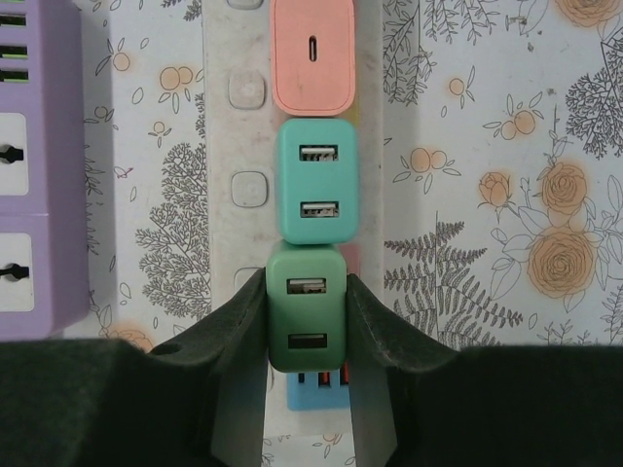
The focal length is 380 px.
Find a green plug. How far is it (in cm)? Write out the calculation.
Pixel: (305, 282)
Endpoints: (306, 246), (306, 371)
Size in the image = 371 - 246 = 125 px
True size ≈ 4.0 cm
Depth = focal length · true size / size in the image = 380 · 4.0 / 125 = 12.2 cm
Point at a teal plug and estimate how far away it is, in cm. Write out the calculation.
Pixel: (316, 179)
Endpoints: (317, 119), (317, 244)
Size in the image = 244 - 119 = 125 px
True size ≈ 4.0 cm
Depth = focal length · true size / size in the image = 380 · 4.0 / 125 = 12.2 cm
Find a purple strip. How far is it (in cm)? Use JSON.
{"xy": [40, 146], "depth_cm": 15.7}
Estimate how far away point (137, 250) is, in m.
0.193
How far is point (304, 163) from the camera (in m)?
0.121
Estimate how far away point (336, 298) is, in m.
0.123
